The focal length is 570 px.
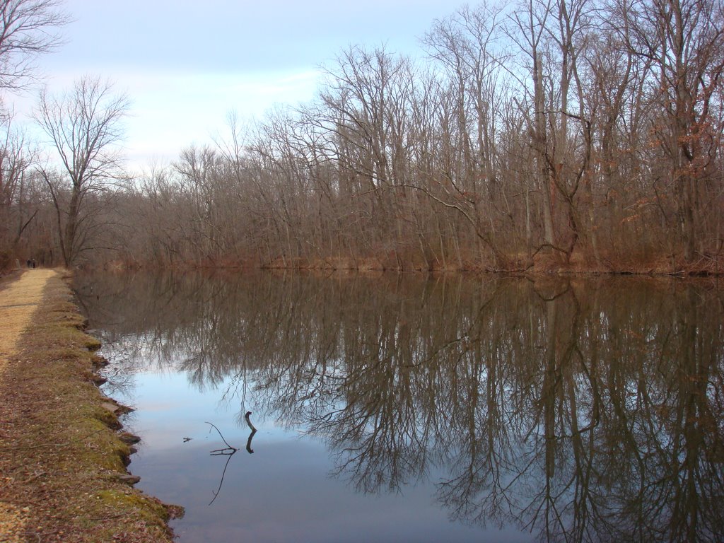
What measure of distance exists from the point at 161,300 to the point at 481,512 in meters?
20.7

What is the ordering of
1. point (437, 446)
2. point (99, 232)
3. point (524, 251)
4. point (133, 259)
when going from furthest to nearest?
point (133, 259) → point (99, 232) → point (524, 251) → point (437, 446)

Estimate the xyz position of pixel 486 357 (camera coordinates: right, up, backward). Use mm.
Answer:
(1986, -1375, -9047)

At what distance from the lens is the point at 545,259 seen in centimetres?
2692

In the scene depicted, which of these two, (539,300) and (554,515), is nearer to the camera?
(554,515)

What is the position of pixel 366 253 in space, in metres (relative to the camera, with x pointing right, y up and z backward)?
(0.31, 1.23, -38.56)

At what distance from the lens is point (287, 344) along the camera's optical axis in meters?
11.4

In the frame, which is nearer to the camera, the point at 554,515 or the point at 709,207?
the point at 554,515

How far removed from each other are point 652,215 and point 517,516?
22.2 meters

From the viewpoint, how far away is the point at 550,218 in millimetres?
25844

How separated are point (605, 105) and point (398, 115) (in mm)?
13696

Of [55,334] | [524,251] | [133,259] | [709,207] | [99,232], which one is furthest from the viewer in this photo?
[133,259]

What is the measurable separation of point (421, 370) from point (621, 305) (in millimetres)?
7940

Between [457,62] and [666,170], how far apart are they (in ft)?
42.9

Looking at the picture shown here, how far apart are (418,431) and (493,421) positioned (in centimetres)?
86

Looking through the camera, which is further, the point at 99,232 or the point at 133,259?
the point at 133,259

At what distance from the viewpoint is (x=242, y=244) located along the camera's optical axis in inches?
1988

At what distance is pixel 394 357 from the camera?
9523mm

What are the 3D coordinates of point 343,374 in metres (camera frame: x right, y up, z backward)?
(-0.28, -1.61, -8.82)

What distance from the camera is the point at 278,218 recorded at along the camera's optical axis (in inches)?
1796

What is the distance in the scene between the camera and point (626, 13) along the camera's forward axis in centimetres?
2167

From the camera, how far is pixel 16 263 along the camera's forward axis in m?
37.6

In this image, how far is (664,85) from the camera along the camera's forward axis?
20.6 metres
